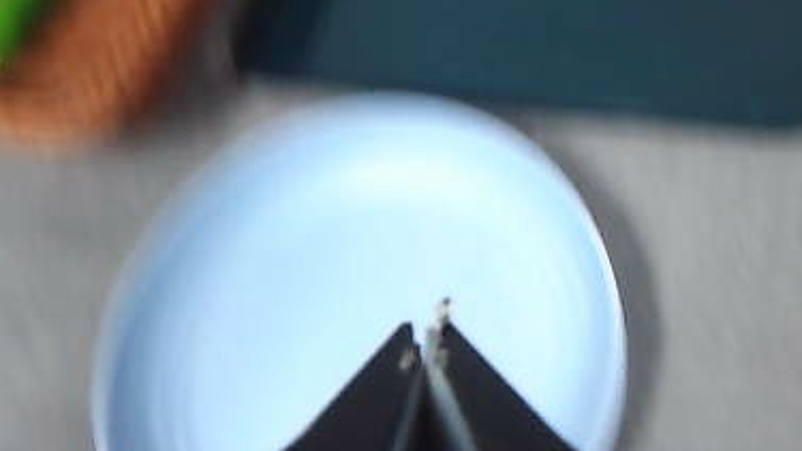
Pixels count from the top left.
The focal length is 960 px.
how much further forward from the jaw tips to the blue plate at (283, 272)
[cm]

25.0 cm more.

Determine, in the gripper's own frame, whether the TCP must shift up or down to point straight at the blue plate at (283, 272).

Shift down.

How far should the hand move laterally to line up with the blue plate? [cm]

5.9 cm left, approximately.

